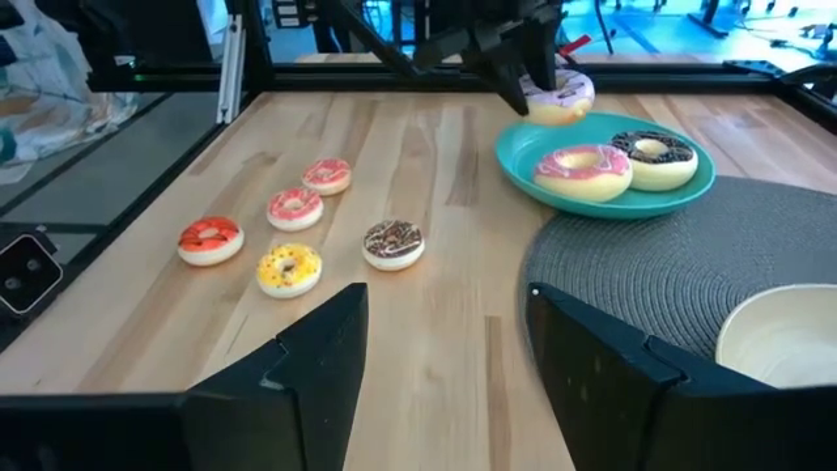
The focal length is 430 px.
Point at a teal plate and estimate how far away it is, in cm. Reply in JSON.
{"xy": [527, 141], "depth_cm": 46.5}
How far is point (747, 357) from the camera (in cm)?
24.6
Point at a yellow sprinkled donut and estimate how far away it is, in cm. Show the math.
Pixel: (289, 270)
Opposite edges: (258, 270), (321, 270)
Size in pixels = 321 - 258 = 63 px
True size ≈ 4.5 cm
Distance from the camera = focal length × true size / size in pixels = 430 × 4.5 / 63 = 30.7 cm
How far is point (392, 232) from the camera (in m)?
0.340
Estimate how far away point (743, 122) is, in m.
0.515
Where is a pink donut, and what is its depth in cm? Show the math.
Pixel: (585, 172)
Opposite edges: (535, 174), (632, 174)
Size in pixels = 632 - 535 = 97 px
True size ≈ 7.8 cm
Distance from the camera = focal length × true size / size in pixels = 430 × 7.8 / 97 = 34.6 cm
